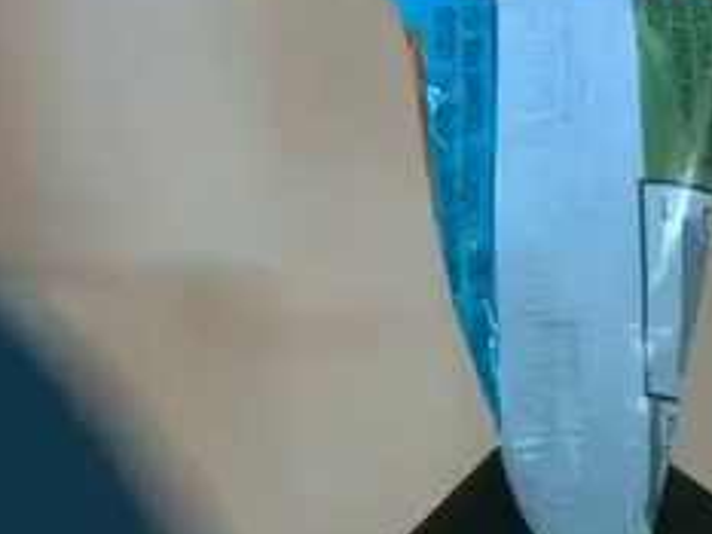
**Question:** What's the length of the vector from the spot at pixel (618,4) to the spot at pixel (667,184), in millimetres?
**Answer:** 18 millimetres.

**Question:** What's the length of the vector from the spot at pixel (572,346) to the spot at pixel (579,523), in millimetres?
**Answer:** 15 millimetres.

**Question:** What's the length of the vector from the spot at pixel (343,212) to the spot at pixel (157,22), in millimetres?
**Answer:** 54 millimetres.

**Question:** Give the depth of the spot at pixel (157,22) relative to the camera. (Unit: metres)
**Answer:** 0.202 metres.

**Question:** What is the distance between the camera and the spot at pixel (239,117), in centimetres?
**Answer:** 19.4 centimetres.

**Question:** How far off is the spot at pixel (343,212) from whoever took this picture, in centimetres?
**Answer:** 18.6 centimetres.

